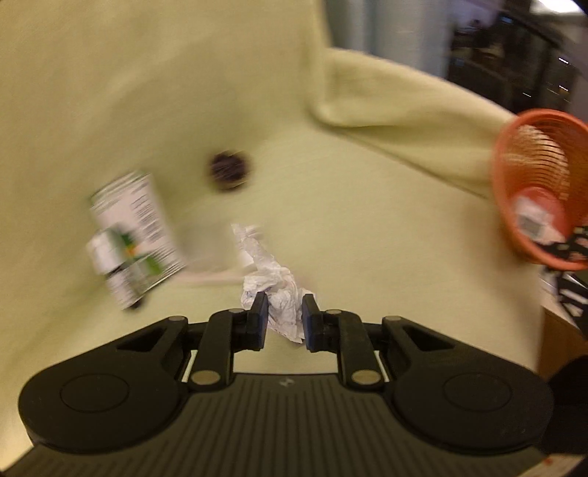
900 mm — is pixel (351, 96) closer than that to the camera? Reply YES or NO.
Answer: YES.
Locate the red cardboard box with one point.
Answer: I don't see the red cardboard box anywhere in the frame.
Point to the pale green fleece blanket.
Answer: (348, 221)
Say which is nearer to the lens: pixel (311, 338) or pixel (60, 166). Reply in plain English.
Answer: Pixel (311, 338) is the nearer one.
